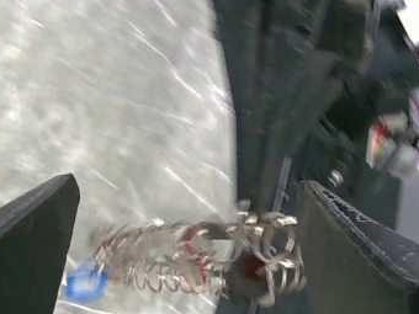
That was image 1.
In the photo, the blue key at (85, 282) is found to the left of the gripper.
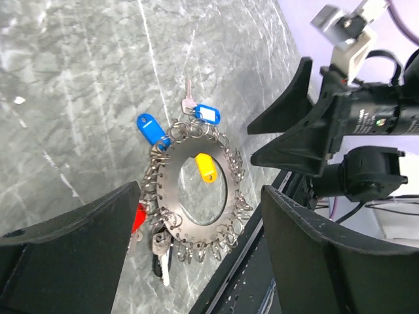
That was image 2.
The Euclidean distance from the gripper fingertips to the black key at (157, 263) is 14 centimetres.
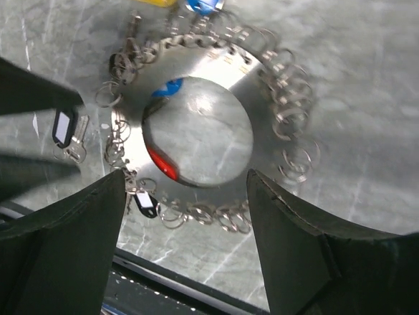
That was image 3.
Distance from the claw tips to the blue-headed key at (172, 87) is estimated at 8 centimetres.
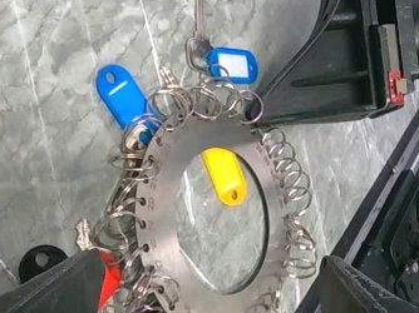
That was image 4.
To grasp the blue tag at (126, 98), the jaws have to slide left.
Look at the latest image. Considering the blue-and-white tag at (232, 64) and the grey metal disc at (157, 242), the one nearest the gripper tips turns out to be the grey metal disc.
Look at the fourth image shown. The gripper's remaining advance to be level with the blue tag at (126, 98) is 12 centimetres.
